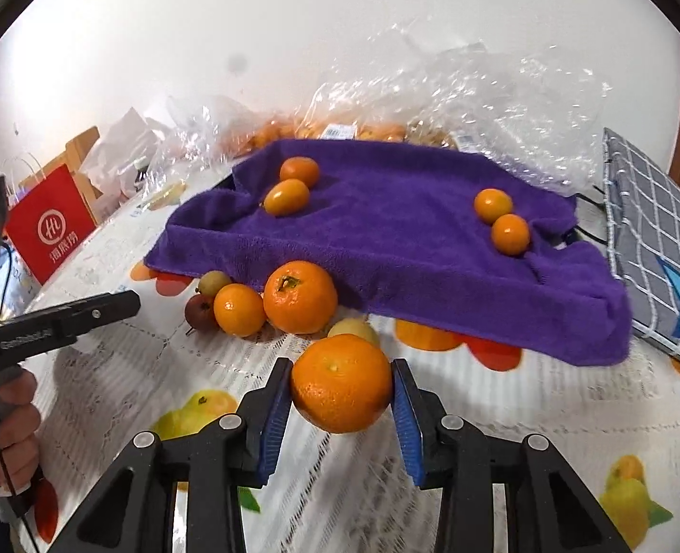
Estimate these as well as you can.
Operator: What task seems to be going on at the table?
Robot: Picking up and moving fruit with a gripper.
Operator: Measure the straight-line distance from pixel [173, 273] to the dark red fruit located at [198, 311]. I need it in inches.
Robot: 3.2
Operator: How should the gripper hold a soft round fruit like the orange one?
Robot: Gently, without squeezing hard enough to bruise it.
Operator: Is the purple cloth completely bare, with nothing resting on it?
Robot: No, small fruits are on it.
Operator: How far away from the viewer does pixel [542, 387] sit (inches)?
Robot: 5.1
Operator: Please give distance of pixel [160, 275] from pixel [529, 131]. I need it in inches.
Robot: 16.5
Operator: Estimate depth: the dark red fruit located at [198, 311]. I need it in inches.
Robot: 6.7
